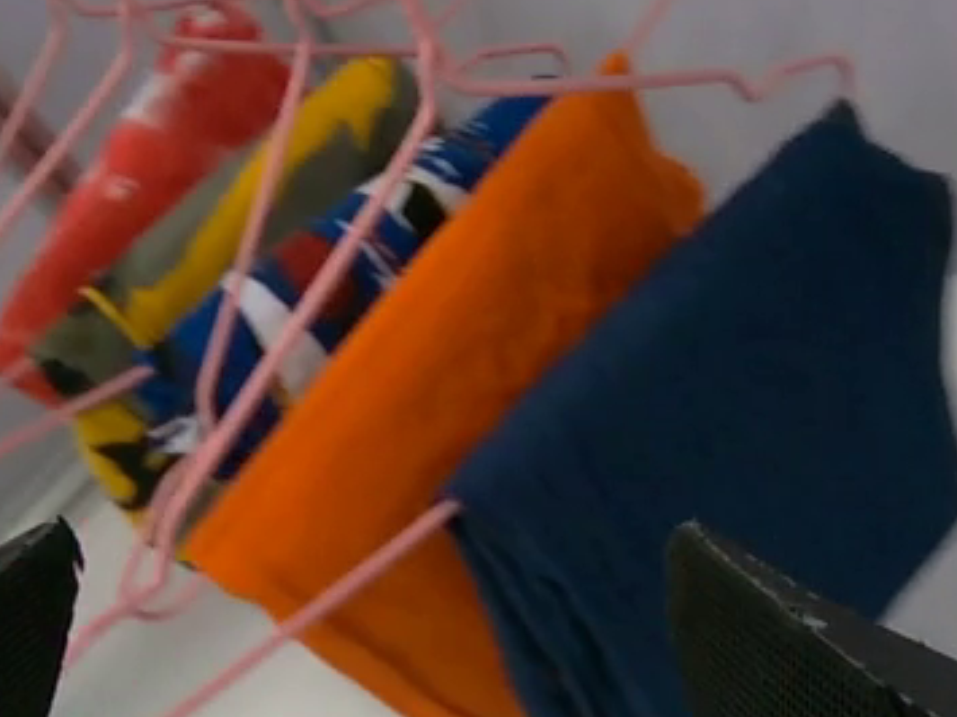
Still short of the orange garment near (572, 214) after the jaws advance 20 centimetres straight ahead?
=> yep
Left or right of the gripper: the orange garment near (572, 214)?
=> right
